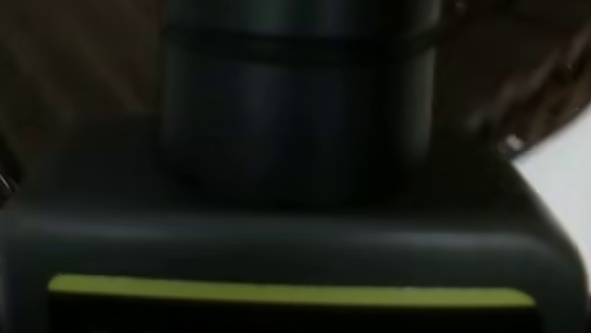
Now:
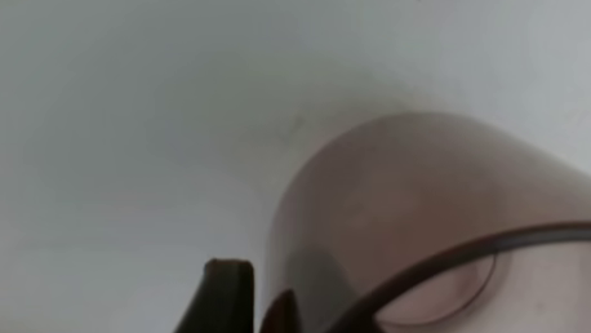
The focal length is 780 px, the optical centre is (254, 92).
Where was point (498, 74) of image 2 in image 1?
out of view
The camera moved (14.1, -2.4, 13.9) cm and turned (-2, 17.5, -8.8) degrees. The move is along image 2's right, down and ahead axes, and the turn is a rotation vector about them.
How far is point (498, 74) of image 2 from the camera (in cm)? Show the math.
Match in image 1: out of view, so can't triangulate
Estimated depth ≈ 16.0 cm
